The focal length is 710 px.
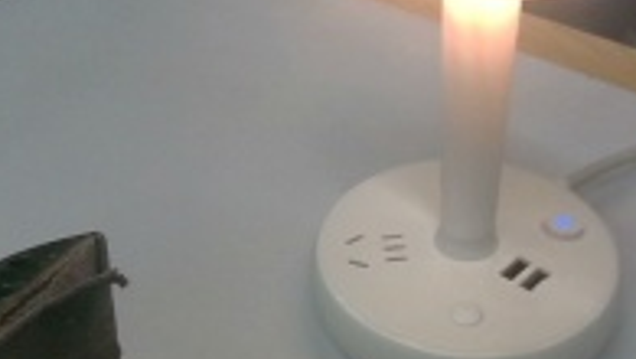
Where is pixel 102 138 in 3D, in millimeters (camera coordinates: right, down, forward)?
(-116, -22, 404)

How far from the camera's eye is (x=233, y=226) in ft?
1.094

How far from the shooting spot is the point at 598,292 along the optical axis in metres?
0.243

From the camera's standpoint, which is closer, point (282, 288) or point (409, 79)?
point (282, 288)

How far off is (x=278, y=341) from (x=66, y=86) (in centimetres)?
25.7

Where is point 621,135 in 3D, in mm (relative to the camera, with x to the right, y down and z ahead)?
(167, -24, 377)

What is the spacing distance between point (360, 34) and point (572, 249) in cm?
27.5

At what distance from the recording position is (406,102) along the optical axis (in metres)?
0.417

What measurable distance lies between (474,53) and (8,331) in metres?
0.170

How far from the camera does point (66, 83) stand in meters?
0.458

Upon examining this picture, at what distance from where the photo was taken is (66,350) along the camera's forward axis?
0.258ft

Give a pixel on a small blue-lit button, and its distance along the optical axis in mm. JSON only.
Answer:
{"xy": [569, 223], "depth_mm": 272}

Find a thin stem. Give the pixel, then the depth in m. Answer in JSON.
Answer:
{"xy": [474, 125], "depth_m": 0.228}

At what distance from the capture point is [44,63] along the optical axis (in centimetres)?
48.2

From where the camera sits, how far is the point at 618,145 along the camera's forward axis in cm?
37.0

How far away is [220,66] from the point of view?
1.533 feet

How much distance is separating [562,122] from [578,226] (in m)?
0.137

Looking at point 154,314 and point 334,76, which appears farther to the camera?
point 334,76

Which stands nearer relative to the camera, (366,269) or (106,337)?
(106,337)
